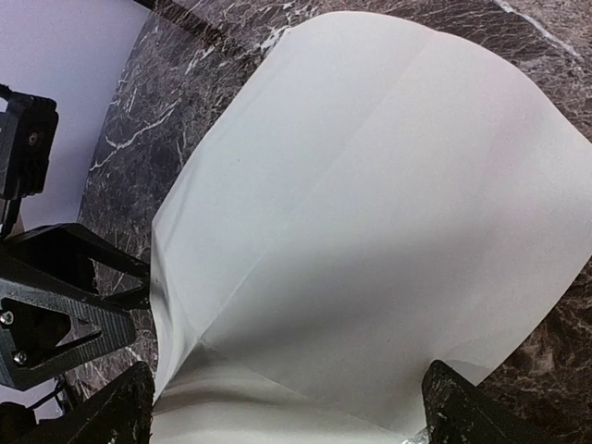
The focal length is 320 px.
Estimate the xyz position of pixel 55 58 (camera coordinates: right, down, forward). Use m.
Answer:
(-0.407, -0.288, 0.403)

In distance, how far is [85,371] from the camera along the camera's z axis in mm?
335

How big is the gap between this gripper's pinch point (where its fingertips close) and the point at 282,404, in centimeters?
5.8

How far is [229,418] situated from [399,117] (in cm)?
17.7

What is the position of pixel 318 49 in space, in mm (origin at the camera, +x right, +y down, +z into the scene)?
(19, -104, 170)

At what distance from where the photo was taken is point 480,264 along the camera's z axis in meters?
0.098

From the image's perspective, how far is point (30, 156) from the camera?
128 millimetres

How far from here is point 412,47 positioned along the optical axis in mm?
132

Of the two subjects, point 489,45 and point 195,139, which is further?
point 195,139

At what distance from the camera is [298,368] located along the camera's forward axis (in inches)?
5.42

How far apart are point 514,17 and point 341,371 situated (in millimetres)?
182

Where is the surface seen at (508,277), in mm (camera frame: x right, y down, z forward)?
(78, 19, 92)

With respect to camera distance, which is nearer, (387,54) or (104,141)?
(387,54)

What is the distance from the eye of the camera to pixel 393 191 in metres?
0.128

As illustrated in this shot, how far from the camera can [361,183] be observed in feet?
0.456

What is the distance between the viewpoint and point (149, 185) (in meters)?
0.277

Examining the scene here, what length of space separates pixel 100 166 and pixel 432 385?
1.573ft

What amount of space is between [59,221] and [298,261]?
49.8cm

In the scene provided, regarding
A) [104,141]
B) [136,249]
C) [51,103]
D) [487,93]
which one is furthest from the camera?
[104,141]

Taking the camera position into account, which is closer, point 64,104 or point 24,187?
point 24,187

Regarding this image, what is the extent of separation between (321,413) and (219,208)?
133mm

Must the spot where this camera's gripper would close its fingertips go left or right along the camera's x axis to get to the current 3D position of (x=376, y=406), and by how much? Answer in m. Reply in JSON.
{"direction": "right", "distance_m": 0.036}

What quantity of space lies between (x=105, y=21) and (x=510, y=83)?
2.144 ft

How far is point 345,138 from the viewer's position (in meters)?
0.149

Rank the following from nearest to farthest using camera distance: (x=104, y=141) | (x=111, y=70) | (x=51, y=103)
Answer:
(x=51, y=103) → (x=104, y=141) → (x=111, y=70)

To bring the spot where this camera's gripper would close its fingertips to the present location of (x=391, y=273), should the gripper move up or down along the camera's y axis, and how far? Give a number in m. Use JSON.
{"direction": "up", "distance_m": 0.032}

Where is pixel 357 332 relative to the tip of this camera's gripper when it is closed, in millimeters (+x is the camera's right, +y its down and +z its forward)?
(29, -7, 30)
